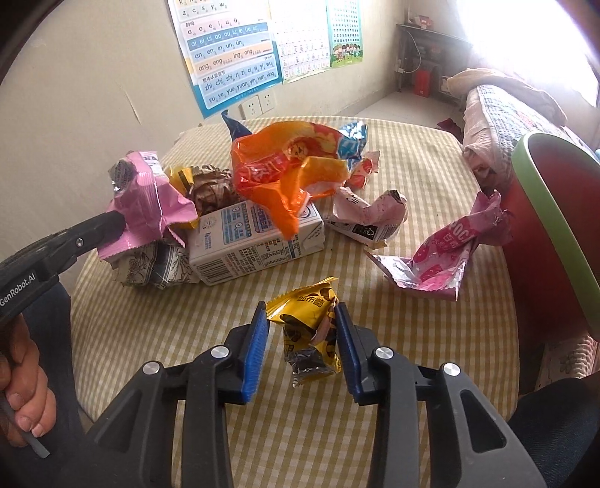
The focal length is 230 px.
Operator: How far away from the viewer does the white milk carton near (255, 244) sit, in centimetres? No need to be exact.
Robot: 17 centimetres
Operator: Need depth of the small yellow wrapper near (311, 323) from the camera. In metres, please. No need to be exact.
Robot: 0.12 metres
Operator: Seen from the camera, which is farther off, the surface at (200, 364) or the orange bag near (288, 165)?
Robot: the orange bag near (288, 165)
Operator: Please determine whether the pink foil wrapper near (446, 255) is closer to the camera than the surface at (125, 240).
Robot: no
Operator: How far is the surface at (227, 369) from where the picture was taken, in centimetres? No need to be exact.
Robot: 7 centimetres
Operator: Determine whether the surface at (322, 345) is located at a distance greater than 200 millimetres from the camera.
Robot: no
